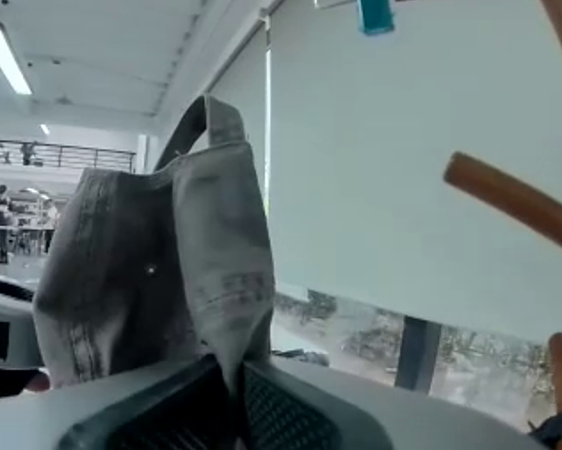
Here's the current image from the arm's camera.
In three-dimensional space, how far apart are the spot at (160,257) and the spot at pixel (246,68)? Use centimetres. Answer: 196.5 centimetres
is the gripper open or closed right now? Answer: it looks closed
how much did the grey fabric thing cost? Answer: can't tell its price from a photo
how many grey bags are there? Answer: there's one grey bag.
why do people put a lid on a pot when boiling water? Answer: it keeps the heat in so the water boils faster.
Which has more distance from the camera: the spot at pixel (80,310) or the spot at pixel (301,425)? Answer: The spot at pixel (80,310)
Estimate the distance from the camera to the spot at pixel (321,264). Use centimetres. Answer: 112.1 centimetres
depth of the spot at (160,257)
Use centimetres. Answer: 11.3 centimetres
